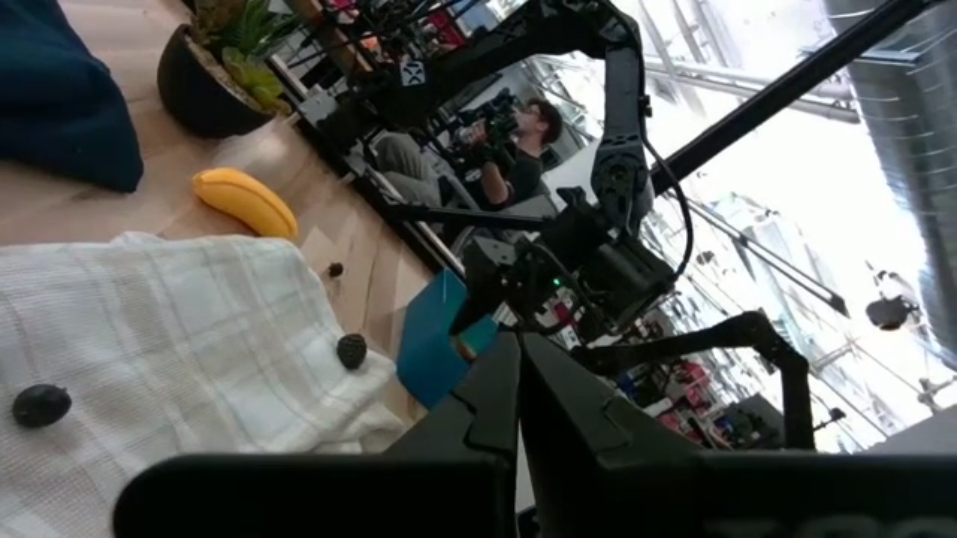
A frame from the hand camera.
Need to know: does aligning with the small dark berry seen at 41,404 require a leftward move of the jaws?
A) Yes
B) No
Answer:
A
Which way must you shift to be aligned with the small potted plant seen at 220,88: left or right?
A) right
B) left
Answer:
B
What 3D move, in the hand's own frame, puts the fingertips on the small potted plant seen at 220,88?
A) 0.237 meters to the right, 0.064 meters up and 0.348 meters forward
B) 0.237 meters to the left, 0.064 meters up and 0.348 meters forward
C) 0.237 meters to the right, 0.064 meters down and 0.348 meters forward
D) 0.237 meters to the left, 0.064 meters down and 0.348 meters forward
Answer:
B
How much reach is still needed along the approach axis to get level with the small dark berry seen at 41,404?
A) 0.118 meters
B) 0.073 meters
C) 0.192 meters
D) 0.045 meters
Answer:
D
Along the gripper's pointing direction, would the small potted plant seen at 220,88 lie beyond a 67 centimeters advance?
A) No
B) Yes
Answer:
A
